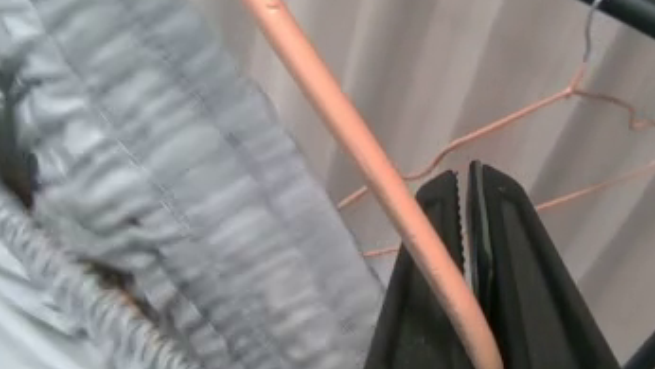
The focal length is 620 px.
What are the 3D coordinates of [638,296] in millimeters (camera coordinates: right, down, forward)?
(629, 226, 1158)

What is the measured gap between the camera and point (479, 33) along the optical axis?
1.107m

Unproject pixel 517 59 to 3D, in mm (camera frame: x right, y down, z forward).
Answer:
(346, -228, 1088)

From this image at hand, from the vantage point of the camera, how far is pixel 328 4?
1.284 meters

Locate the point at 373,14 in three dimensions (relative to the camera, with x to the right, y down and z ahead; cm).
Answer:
(9.5, -33.9, 123.1)

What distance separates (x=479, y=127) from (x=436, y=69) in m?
0.145

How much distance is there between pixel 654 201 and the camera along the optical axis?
1047 mm

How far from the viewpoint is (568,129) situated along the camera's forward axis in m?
1.085

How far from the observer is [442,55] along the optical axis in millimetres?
1187

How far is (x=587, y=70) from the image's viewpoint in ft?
3.328

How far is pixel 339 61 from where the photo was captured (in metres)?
1.334

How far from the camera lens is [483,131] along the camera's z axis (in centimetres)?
119.3

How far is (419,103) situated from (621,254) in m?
0.511

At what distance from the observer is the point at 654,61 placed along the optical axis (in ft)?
3.097

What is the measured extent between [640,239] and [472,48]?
486 mm
